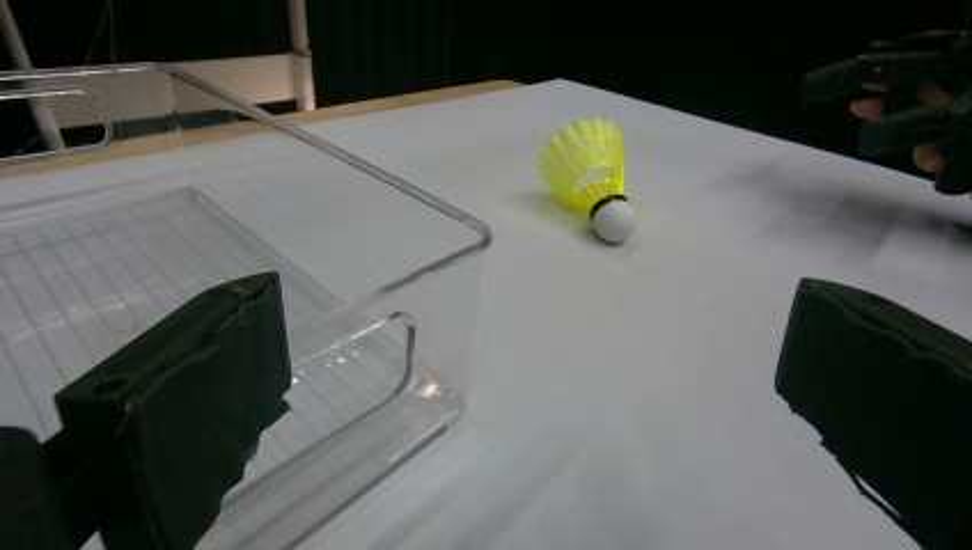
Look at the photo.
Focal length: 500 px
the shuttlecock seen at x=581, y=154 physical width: 1.9 in
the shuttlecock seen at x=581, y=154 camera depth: 13.0 in
